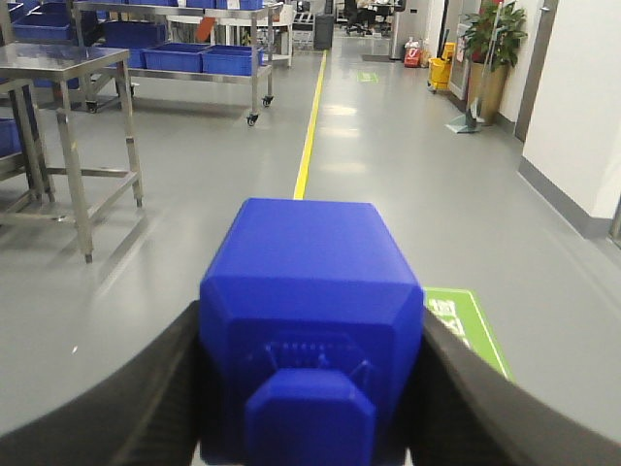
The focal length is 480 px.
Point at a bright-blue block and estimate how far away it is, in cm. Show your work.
Location: (310, 282)
Edge pixels: (198, 330), (422, 336)
Size in the image = sqrt((422 - 198)^2 + (336 - 330)^2) = 224 px
Real size: about 4.5 cm
Depth = focal length * real size / size in the image = 480 * 4.5 / 224 = 9.6 cm
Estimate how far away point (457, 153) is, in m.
3.56
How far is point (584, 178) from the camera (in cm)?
246.0
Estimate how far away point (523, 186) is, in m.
3.01
